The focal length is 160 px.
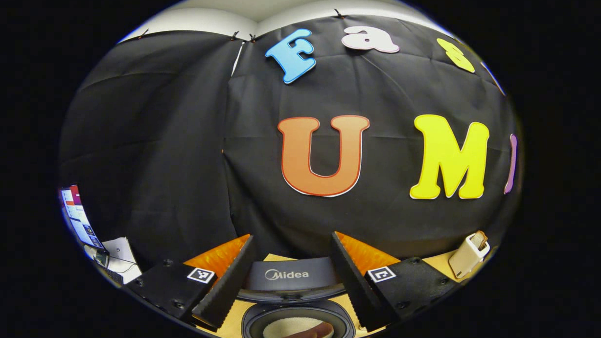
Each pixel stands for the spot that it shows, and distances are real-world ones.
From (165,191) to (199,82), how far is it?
0.57 meters

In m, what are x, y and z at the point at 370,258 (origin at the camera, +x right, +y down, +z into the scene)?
(0.052, 0.074, 0.088)

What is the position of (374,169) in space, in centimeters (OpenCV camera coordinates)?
(22.1, 0.3, 42.9)

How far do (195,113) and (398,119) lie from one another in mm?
765

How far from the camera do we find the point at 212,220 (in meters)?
0.58

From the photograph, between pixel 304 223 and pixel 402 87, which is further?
pixel 304 223

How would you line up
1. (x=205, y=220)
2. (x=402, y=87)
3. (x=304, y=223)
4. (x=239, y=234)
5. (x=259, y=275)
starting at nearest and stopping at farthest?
(x=259, y=275) → (x=402, y=87) → (x=304, y=223) → (x=205, y=220) → (x=239, y=234)

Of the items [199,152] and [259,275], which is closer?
[259,275]

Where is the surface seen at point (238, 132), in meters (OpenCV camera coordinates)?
(-0.255, -0.172, 0.585)

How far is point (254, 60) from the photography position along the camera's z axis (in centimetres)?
57.2

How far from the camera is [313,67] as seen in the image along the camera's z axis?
0.47 metres

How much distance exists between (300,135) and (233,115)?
0.33 meters

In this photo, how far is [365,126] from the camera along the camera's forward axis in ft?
1.41

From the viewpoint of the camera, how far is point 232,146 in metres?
0.59

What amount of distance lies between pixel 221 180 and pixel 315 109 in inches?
19.71

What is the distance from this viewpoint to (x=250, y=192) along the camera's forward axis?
1.933 feet

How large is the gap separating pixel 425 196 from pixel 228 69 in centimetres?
102.4

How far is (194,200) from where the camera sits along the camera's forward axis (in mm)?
540

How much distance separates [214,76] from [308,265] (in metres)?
0.84

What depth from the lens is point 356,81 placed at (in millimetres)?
422

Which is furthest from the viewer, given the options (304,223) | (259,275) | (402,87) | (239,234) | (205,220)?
(239,234)

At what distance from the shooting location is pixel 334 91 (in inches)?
18.10
